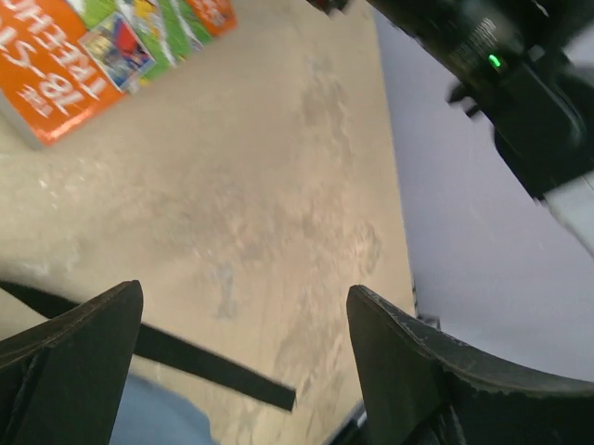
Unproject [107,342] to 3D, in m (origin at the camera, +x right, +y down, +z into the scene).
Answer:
(-0.054, 0.034, 0.110)

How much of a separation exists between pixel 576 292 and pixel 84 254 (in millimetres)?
611

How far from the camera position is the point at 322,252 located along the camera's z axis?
484 mm

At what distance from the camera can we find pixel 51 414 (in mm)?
80

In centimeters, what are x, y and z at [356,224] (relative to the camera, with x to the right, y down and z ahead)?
(7.7, 0.3, 53.7)

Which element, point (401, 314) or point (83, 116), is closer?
point (401, 314)

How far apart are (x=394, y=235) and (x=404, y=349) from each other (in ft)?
1.767

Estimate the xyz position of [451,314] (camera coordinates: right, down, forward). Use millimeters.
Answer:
(265, 160, 712)

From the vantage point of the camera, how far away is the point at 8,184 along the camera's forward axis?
9.35 inches

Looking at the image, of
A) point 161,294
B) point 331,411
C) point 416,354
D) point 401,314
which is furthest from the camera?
point 331,411

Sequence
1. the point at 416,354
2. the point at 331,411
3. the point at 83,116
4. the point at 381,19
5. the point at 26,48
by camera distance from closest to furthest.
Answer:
the point at 416,354 < the point at 26,48 < the point at 83,116 < the point at 331,411 < the point at 381,19

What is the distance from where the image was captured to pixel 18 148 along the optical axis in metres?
0.241

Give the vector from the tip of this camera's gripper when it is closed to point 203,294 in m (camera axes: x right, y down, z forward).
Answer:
(-0.065, 0.040, 0.209)

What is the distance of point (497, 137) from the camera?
0.839 ft

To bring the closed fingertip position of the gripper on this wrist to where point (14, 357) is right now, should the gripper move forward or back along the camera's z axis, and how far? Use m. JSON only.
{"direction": "back", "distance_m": 0.073}

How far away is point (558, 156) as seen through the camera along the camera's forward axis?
0.236m

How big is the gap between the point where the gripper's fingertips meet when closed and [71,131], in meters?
0.177

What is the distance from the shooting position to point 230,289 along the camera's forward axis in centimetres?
38.0

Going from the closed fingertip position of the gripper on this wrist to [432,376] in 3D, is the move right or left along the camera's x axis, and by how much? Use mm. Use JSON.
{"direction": "right", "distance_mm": 45}

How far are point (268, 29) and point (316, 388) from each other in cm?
41.1

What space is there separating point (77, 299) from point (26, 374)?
231 mm

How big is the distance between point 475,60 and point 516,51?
0.021 metres

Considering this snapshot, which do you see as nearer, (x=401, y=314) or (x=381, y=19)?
(x=401, y=314)

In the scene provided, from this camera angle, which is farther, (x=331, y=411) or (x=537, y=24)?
(x=331, y=411)

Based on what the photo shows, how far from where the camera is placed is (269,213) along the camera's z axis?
0.414 m

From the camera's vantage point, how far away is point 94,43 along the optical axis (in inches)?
9.81

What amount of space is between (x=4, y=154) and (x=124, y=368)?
191 millimetres
